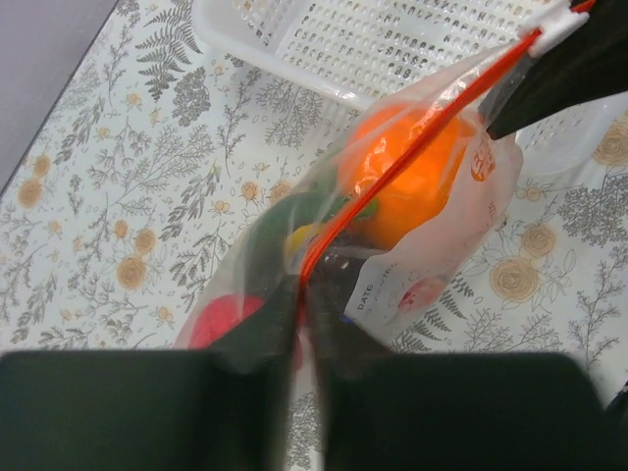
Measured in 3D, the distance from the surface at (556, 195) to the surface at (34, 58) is 24.7 inches.
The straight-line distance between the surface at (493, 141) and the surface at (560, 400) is 5.8 inches.
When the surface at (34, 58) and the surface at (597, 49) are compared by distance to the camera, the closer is the surface at (597, 49).
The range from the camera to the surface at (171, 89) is 18.5 inches.
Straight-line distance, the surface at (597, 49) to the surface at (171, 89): 18.0 inches.
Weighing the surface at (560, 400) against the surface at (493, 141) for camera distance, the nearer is the surface at (560, 400).
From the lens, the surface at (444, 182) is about 6.0 inches away.
